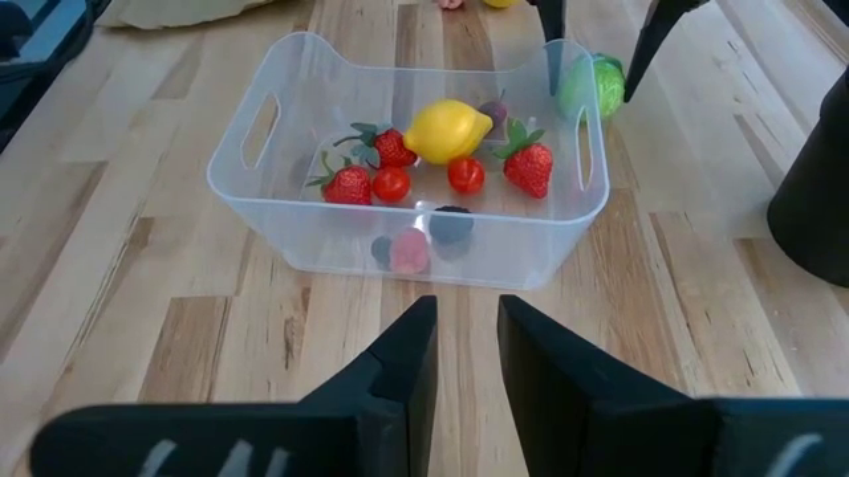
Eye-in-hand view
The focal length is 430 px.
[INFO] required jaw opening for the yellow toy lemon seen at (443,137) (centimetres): 4.5
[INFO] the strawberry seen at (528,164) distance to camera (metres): 0.282
